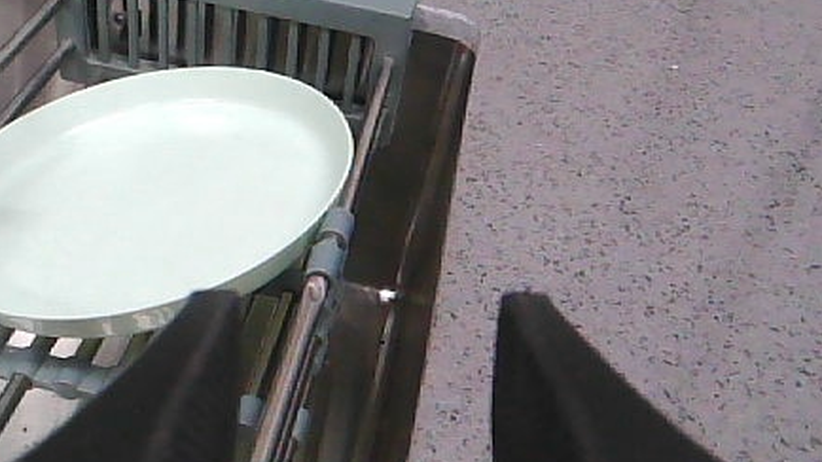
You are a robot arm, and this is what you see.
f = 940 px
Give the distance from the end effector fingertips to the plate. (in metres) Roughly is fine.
0.33
